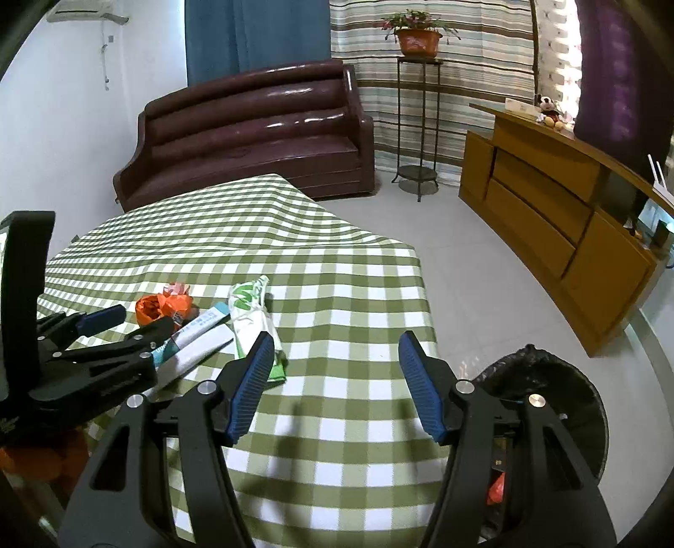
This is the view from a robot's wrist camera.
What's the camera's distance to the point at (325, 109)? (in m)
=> Approx. 1.718 m.
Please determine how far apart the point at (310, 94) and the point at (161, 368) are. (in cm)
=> Approx. 204.6 cm.
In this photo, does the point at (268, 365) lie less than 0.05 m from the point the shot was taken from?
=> No.
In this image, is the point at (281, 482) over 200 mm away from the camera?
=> No.
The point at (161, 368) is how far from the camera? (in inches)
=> Approx. 6.0 in.
